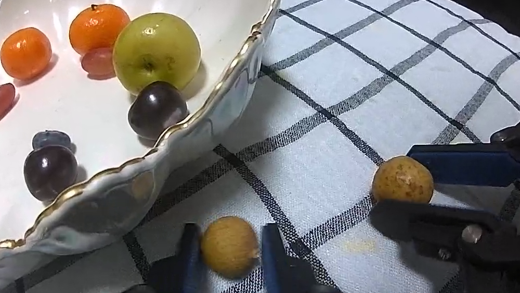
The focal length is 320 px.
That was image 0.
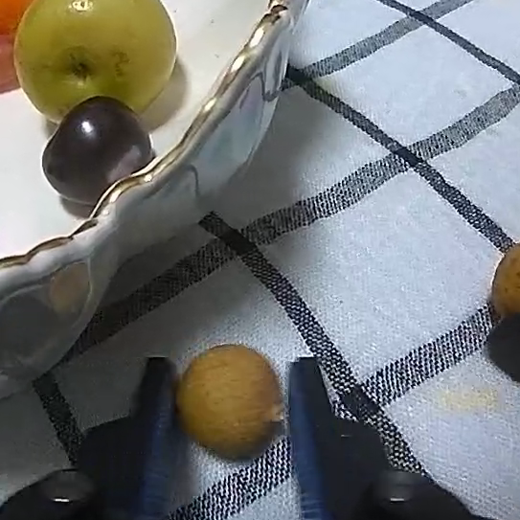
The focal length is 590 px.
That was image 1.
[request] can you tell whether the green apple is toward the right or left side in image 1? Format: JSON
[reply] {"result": "left"}
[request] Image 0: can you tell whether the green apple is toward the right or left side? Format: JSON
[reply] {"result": "left"}
